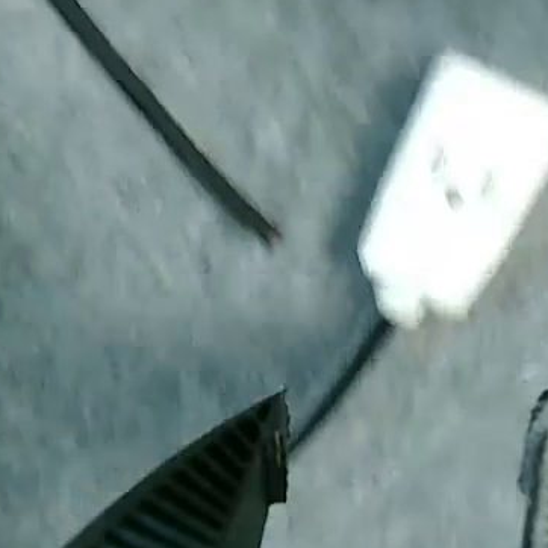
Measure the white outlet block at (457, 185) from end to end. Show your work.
Actual size ≈ 7.2 cm
Opposite edges: (391, 320), (511, 79)
Size in the image = √((511 − 391)² + (320 − 79)²) = 269 px
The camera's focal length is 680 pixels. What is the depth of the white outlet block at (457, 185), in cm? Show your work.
Depth = focal length × actual size / size in the image = 680 × 7.2 / 269 = 18.2 cm
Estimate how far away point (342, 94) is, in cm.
18.4
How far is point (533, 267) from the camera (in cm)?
18.4
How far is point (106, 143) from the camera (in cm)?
21.1
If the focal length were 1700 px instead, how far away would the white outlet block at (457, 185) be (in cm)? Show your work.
Depth = focal length × actual size / size in the image = 1700 × 7.2 / 269 = 45.5 cm
